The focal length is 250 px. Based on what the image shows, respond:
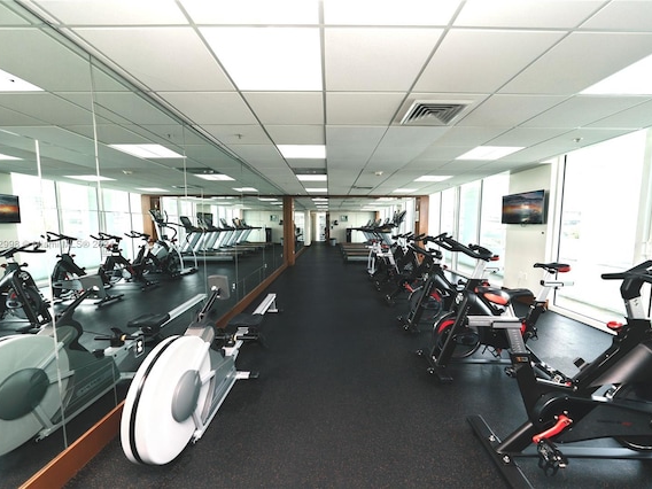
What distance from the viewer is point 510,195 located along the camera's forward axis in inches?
203

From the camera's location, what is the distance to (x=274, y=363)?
2833 millimetres

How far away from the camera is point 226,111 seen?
261 centimetres

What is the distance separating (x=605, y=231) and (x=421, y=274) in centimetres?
484

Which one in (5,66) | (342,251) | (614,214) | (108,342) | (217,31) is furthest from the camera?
(342,251)

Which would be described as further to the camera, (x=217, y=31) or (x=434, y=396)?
(x=434, y=396)

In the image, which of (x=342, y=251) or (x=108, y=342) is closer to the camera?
(x=108, y=342)

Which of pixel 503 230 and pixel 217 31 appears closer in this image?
pixel 217 31

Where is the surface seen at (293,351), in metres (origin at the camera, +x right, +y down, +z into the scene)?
(-0.38, 1.30, 3.07)

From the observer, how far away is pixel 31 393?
62.4 inches

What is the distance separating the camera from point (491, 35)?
150 cm

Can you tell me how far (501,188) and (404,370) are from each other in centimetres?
610

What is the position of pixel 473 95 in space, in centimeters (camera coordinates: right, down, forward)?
(131, -131, 219)

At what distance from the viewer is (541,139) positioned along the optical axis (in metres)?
3.31

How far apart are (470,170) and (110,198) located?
601 centimetres

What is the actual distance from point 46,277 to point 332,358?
251 cm

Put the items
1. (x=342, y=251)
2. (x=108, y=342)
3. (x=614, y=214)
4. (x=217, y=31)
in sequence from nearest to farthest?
(x=217, y=31) → (x=108, y=342) → (x=614, y=214) → (x=342, y=251)

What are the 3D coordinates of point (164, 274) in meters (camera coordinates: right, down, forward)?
(-3.78, 0.72, 6.11)

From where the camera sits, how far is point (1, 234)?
4.98 feet

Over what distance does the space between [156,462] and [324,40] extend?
269 centimetres

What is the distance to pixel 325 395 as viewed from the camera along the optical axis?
227 cm

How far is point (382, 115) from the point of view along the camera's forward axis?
260 centimetres

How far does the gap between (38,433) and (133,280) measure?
3174mm
